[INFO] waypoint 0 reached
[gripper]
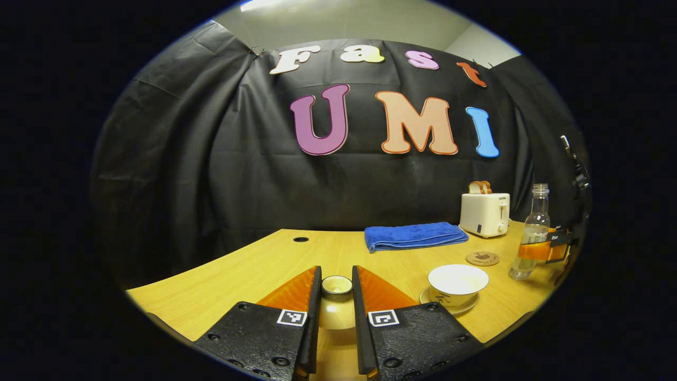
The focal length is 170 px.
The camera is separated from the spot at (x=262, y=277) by 26.8 centimeters.
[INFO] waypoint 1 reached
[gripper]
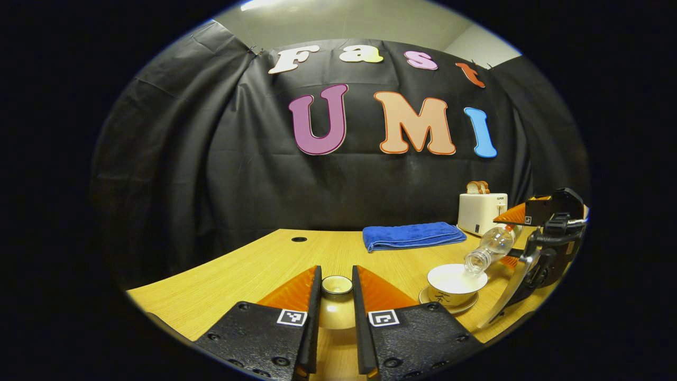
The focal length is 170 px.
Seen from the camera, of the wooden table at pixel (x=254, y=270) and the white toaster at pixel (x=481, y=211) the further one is the white toaster.
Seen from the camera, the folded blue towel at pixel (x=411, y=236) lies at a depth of 49.7 centimeters.
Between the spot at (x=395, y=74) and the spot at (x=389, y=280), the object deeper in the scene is the spot at (x=395, y=74).
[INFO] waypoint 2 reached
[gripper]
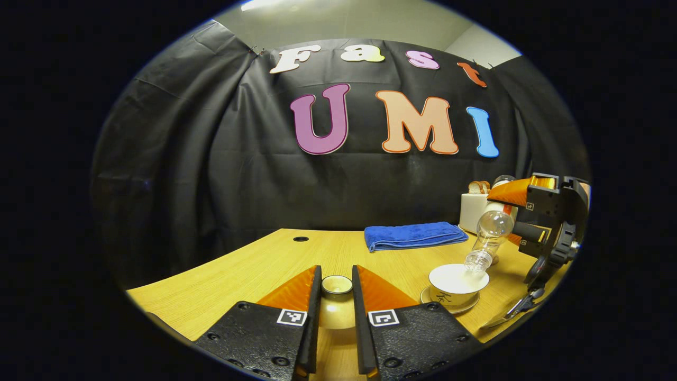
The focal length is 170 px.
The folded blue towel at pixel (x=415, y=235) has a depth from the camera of 49.2 centimeters.
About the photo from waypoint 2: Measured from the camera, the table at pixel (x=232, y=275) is 25.0 centimeters away.
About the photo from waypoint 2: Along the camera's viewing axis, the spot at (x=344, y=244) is 50.9 centimeters out.
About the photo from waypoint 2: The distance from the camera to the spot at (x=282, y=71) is 64.8 centimeters.
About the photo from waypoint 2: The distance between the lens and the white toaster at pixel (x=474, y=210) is 44.6 centimeters.
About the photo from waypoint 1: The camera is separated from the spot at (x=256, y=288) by 22.1 centimeters.
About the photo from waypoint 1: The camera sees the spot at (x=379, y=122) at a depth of 61.0 centimeters.
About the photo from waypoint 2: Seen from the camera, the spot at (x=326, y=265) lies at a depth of 34.3 centimeters.
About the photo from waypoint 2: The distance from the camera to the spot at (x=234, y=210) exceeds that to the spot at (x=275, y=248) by 14.4 centimeters.
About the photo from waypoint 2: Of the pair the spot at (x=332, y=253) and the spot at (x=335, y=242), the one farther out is the spot at (x=335, y=242).
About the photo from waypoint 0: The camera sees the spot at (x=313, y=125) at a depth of 63.6 centimeters.
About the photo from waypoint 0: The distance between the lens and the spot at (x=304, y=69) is 64.9 centimeters.
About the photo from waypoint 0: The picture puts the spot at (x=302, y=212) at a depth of 70.6 centimeters.
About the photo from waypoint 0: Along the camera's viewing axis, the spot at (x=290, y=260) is 36.8 centimeters out.
